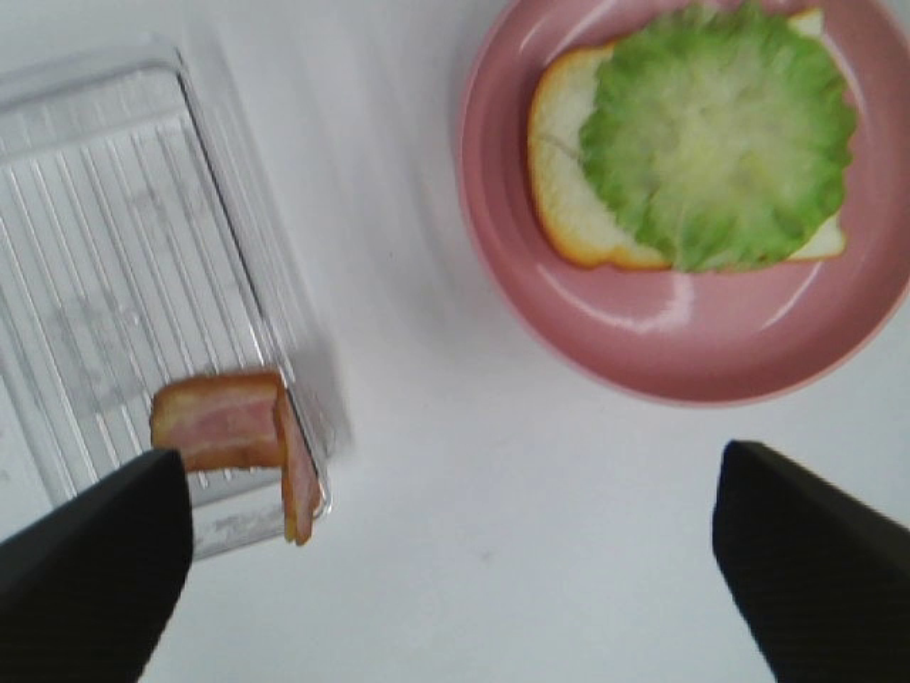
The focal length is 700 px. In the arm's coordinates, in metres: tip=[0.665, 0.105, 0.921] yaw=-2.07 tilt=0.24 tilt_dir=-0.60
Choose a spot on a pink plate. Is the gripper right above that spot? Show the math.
Pink plate: pixel (664, 335)
Spot straight below the gripper: (432, 325)
Error right in the image: about 0.105 m
Error up in the image: about -0.002 m
Image right, in the arm's axes = (cos(yaw), sin(yaw)) = (cos(-2.07), sin(-2.07)) = (-0.479, -0.878)
Image up, in the arm's axes = (-sin(yaw), cos(yaw)) = (0.878, -0.479)
Move = error right * image right + error up * image up = 0.105 * (-0.479, -0.878) + (-0.002) * (0.878, -0.479) = (-0.052, -0.091) m
New position = tip + move = (0.665, 0.105) + (-0.052, -0.091) = (0.613, 0.014) m
Length of the move = sqrt((-0.052)^2 + (-0.091)^2) = 0.105 m
Lined up (within 0.02 m)? 0.105 >= 0.02, so no
